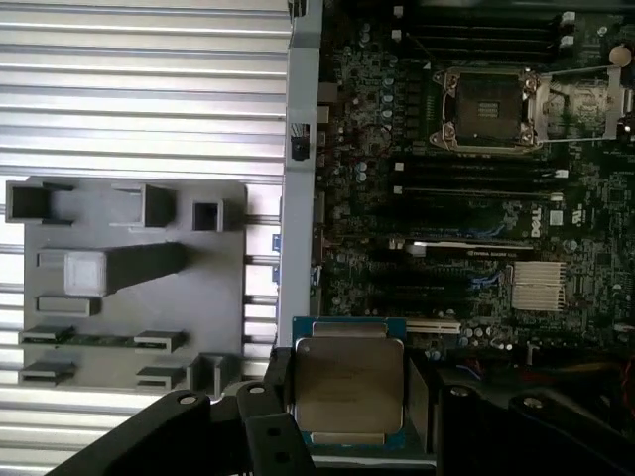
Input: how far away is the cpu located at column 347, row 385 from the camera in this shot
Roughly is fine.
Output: It's 15 cm away.
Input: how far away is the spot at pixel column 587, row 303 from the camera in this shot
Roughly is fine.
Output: It's 36 cm away.
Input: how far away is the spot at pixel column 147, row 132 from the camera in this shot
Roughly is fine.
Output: It's 38 cm away.
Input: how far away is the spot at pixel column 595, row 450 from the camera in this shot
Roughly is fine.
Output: It's 9 cm away.
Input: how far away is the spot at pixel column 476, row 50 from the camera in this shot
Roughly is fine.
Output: It's 35 cm away.
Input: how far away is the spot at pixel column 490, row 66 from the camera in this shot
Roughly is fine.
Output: It's 35 cm away.
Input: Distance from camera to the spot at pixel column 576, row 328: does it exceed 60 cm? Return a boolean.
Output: False
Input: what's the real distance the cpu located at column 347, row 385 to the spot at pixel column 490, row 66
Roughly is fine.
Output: About 33 cm.
